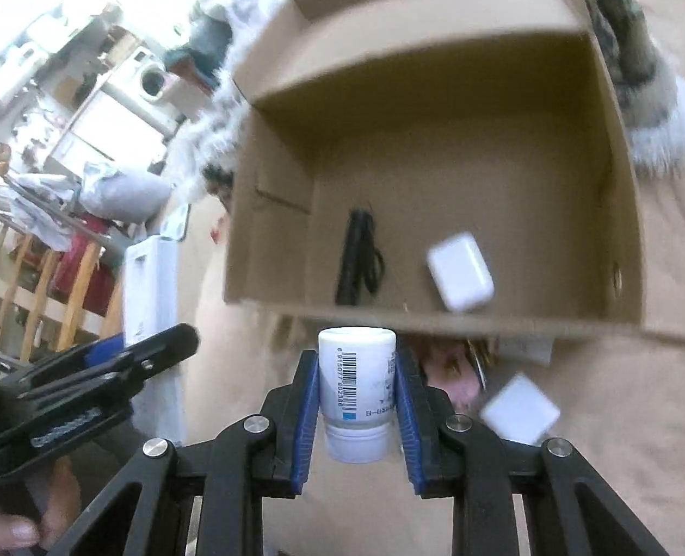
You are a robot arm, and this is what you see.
camera distance: the white charger at <460, 271> less than the cardboard box at <627, 204>? Return a boolean. -> false
Depth check: which is nearer the camera, the spot at pixel <130, 91> or the white bottle at <357, 392>? -> the white bottle at <357, 392>
Give an estimate of the distance between the white bottle at <357, 392> and the white charger at <460, 271>. -> 162mm
Looking at this photo, what's the depth of the spot at pixel <432, 24>? -> 184mm
